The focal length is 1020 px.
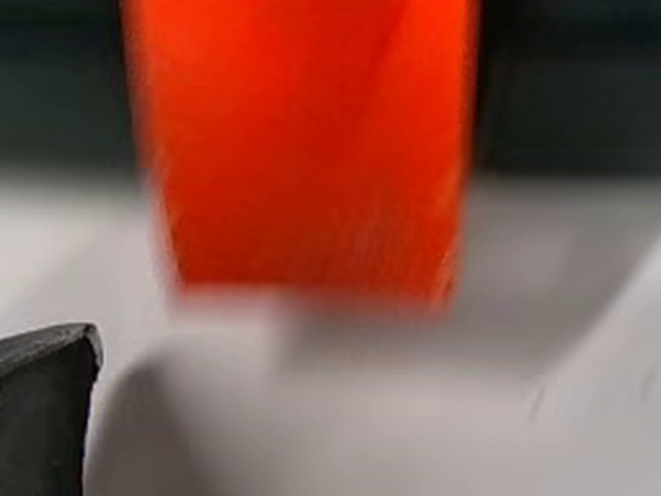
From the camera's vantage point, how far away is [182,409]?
10.8cm

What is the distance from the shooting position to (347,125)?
0.261 feet

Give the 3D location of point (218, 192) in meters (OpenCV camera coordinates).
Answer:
(-0.009, -0.005, 0.084)

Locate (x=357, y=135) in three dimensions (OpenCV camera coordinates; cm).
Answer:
(0.2, -0.9, 8.0)

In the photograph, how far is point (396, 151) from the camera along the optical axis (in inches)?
3.16

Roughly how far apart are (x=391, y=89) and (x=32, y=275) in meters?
0.058

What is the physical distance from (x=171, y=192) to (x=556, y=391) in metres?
0.047

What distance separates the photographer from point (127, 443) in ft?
0.348

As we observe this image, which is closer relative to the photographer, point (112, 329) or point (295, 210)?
point (295, 210)

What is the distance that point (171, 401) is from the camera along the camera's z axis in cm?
10.9

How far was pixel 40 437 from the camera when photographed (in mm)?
83

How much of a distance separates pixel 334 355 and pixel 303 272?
2.4 centimetres

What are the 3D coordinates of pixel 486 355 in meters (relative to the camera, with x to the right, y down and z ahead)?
(0.017, 0.012, 0.110)

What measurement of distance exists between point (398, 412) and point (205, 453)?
2.1 centimetres

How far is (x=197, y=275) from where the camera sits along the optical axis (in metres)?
0.089

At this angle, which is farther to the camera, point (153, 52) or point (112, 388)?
point (112, 388)

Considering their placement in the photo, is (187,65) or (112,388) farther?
(112,388)

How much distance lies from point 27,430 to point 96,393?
0.030 meters

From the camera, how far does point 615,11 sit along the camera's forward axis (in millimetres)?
90

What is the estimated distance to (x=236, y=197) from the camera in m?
0.084
